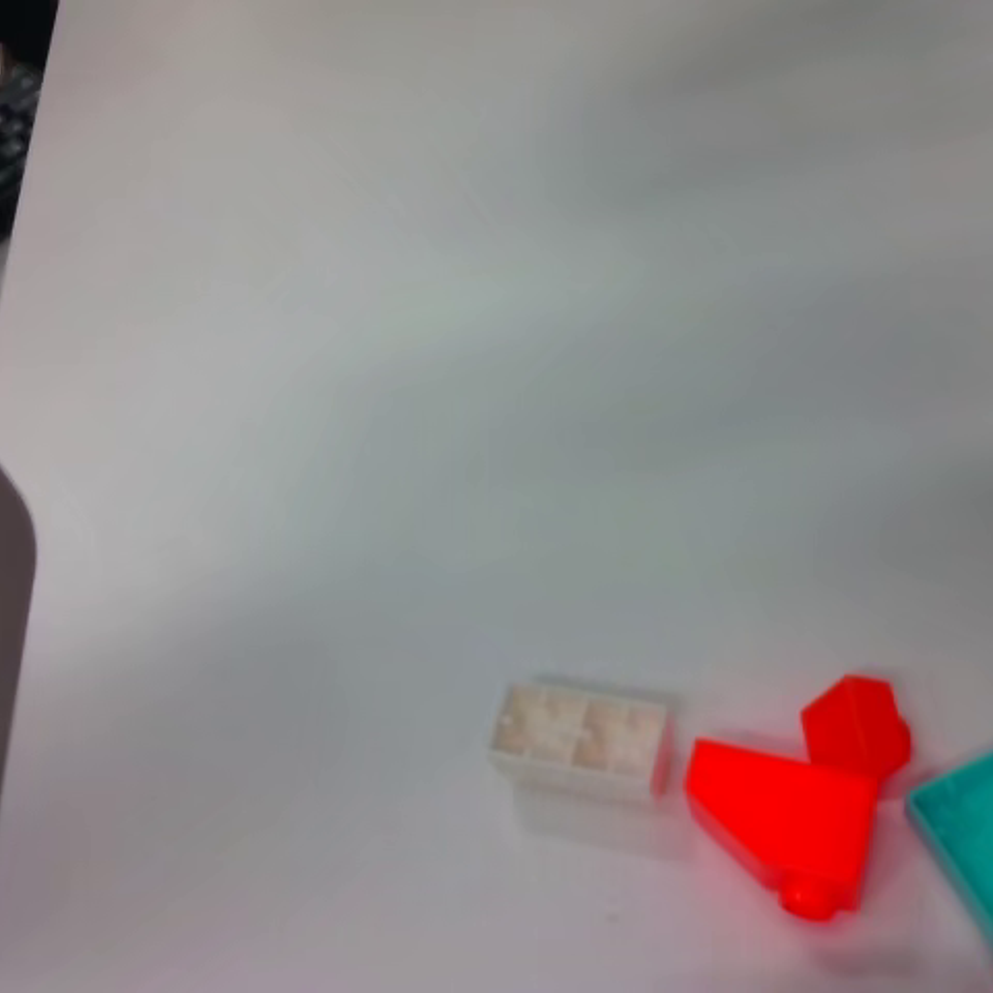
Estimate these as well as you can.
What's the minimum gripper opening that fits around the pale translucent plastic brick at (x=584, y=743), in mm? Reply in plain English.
The true width of the pale translucent plastic brick at (x=584, y=743) is 18 millimetres.
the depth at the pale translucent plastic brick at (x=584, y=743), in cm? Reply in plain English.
Looking through the camera, the pale translucent plastic brick at (x=584, y=743) is about 22.7 centimetres away.
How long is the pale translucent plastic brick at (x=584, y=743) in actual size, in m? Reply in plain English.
End to end, the pale translucent plastic brick at (x=584, y=743) spans about 0.032 metres.
